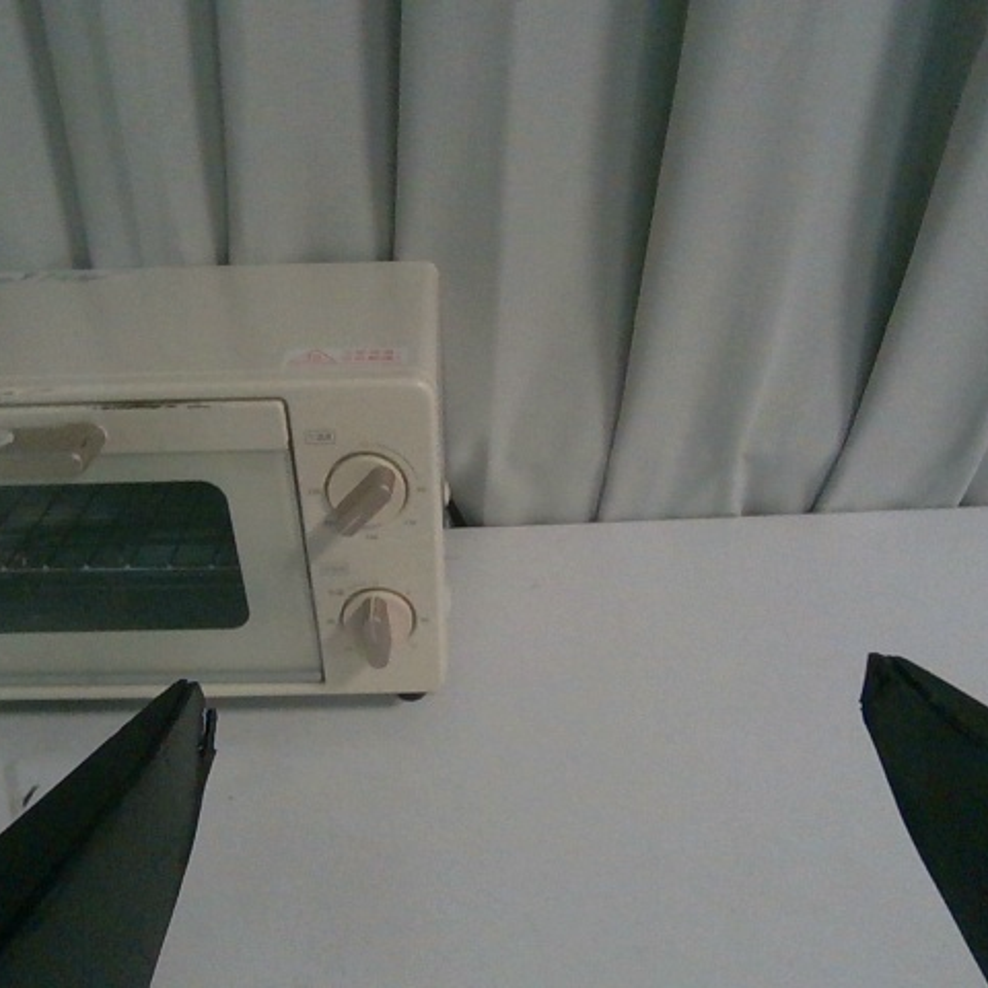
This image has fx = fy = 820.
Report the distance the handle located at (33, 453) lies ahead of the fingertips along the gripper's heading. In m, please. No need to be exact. 0.22 metres or so.
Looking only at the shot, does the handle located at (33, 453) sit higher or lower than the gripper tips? The handle located at (33, 453) is higher in the shot.
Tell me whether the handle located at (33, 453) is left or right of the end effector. Left, judging by the image.
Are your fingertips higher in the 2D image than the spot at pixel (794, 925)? Yes.
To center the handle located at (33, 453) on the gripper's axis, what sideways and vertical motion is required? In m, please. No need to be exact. Shift 0.17 metres left and 0.08 metres down.
